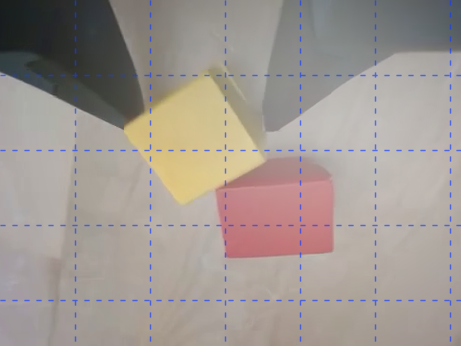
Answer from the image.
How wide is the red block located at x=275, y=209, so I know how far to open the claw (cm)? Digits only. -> 3.7
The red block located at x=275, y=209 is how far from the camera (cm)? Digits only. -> 10.1
